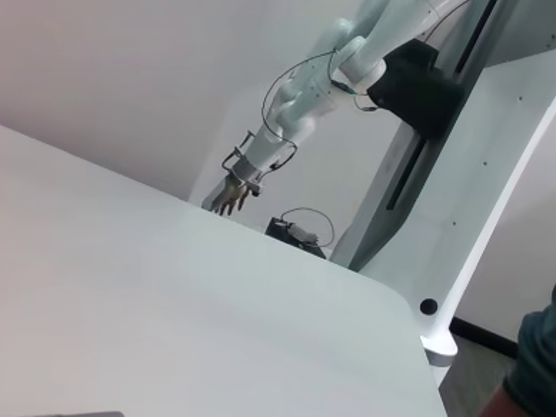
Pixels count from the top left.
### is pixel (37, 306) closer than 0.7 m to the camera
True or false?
true

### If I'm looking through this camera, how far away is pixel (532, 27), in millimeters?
1864 mm

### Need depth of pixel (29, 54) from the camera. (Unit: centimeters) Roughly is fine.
73 cm

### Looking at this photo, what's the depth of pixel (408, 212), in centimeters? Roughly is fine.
203 cm

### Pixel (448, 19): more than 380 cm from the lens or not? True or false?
false

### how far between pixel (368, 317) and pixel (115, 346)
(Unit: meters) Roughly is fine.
0.25 m

